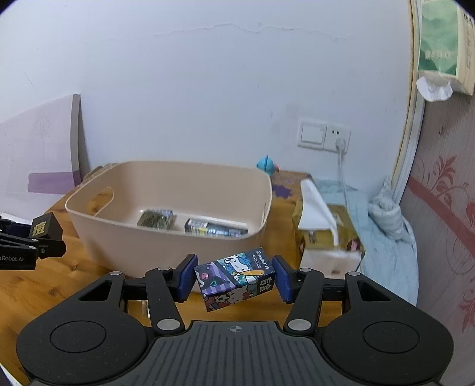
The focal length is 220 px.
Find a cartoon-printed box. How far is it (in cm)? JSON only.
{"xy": [233, 279], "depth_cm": 12.0}
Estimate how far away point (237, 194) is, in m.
0.407
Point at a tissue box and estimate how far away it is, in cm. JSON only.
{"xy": [319, 255], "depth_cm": 29.8}
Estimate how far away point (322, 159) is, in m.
0.674
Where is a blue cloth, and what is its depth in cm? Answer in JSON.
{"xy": [389, 262], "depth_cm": 44.4}
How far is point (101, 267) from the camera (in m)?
0.312
